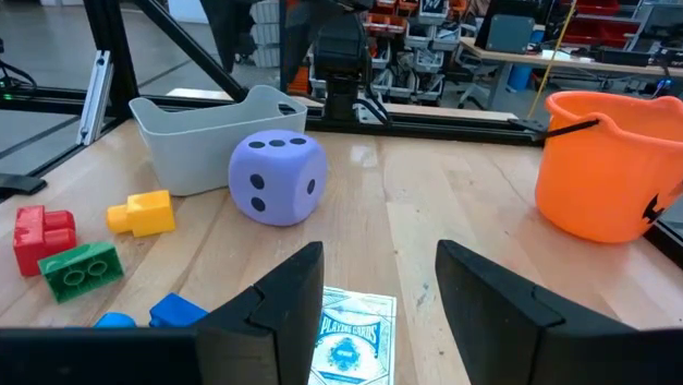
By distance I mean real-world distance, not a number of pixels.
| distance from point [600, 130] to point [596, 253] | 5 inches |
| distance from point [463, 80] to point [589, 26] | 55 inches |
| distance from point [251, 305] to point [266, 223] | 12 inches |
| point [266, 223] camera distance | 15 inches |
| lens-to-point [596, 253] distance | 15 inches |
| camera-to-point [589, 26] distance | 138 inches |
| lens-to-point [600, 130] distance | 13 inches |
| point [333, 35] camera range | 21 inches |
